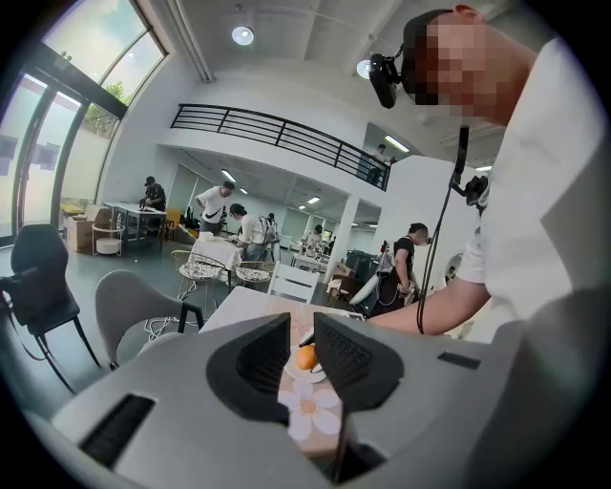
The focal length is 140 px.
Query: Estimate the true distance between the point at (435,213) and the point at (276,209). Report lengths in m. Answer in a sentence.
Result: The point at (435,213) and the point at (276,209) sit about 5.82m from each other.
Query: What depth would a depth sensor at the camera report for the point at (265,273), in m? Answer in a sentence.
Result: Along the camera's viewing axis, the point at (265,273) is 1.76m out.
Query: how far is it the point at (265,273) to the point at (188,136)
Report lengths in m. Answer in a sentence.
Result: As the crow flies, the point at (265,273) to the point at (188,136) is 3.76m.
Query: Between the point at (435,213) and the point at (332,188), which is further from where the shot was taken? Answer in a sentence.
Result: Of the point at (332,188) and the point at (435,213), the camera is farther from the point at (332,188).
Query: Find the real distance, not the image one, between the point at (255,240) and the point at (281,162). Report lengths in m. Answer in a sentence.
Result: The vector from the point at (255,240) to the point at (281,162) has a length of 2.01m.
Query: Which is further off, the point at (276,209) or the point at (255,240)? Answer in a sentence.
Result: Depth comparison of the point at (276,209) and the point at (255,240): the farther is the point at (276,209).
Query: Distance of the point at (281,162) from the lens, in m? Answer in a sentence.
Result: The estimated depth of the point at (281,162) from the camera is 2.94m.
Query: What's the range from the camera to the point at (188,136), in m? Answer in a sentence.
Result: From the viewpoint of this photo, the point at (188,136) is 2.37m away.
